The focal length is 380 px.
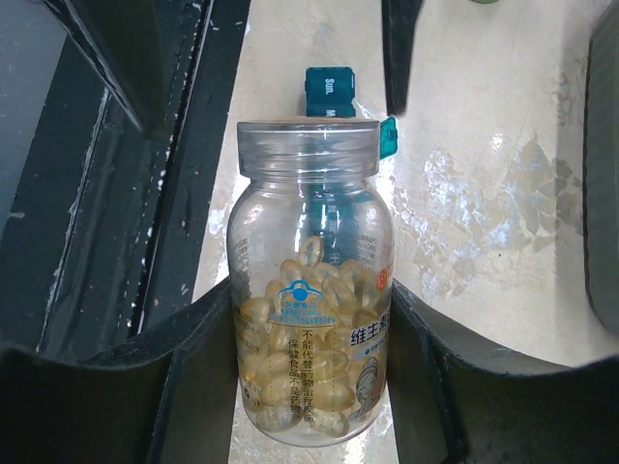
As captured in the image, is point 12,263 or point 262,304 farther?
point 12,263

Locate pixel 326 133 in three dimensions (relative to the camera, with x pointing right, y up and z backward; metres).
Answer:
(0.002, 0.025, -0.091)

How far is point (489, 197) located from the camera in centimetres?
31.8

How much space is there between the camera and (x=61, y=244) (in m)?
0.292

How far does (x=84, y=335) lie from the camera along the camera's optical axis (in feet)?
0.922

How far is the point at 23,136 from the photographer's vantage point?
1.011 feet

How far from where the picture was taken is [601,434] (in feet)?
0.128

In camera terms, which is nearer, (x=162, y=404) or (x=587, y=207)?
(x=162, y=404)

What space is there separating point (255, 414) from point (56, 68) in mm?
351

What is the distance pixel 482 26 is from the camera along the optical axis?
13.88 inches

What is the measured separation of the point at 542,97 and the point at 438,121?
100 mm

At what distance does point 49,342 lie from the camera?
0.911 ft

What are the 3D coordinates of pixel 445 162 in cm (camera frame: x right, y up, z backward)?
(10.9, 6.4, -32.3)

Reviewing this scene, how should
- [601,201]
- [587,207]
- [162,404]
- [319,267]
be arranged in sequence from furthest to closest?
1. [587,207]
2. [601,201]
3. [319,267]
4. [162,404]

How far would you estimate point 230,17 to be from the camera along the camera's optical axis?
347 millimetres

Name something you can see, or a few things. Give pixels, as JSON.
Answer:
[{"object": "clear pill bottle", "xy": [309, 290]}]

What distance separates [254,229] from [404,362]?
5.6 centimetres

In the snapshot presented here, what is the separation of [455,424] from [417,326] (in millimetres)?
29
